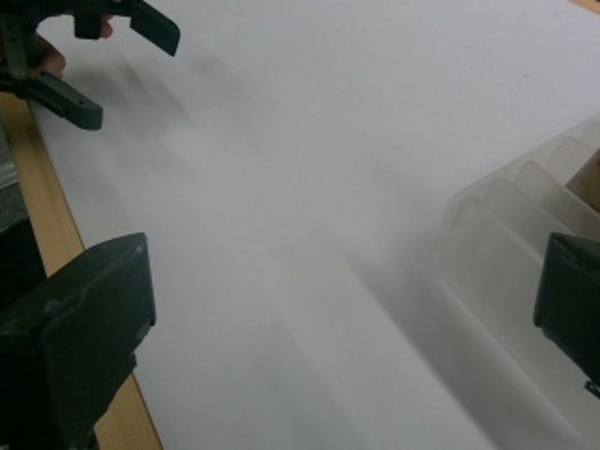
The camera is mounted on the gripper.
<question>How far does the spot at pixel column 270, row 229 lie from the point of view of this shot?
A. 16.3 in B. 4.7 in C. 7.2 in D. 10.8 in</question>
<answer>D</answer>
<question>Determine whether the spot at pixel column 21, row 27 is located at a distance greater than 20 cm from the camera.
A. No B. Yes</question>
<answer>B</answer>
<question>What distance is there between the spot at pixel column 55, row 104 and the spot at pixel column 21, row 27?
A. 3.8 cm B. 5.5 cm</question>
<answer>B</answer>
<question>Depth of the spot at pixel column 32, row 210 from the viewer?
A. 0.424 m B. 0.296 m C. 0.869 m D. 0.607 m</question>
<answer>B</answer>
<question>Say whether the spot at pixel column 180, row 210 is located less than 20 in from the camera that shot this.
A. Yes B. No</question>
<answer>A</answer>
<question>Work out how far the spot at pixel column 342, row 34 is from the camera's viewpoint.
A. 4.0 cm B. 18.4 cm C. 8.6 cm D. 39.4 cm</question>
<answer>D</answer>
